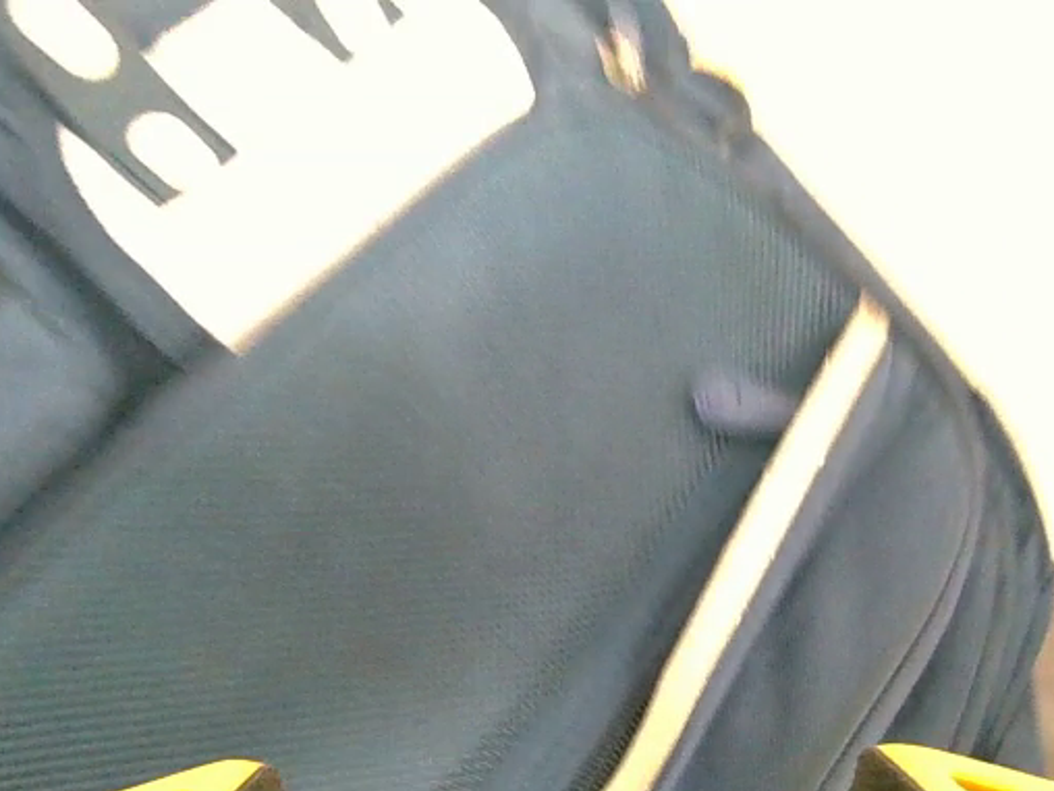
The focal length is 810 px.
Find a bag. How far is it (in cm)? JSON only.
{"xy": [399, 555], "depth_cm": 17.3}
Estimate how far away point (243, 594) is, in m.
0.162
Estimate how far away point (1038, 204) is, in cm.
39.5
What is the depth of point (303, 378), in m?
0.178
